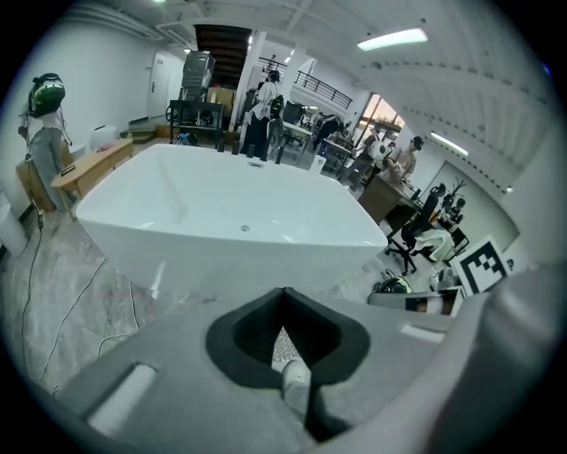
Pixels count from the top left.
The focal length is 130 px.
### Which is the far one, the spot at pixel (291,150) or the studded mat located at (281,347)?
The spot at pixel (291,150)

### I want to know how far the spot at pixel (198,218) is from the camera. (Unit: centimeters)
About 81.0cm

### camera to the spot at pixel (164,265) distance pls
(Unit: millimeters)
About 390mm

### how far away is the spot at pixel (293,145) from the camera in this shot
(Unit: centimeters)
About 318.0cm

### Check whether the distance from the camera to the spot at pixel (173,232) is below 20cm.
No

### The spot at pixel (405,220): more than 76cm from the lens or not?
Yes

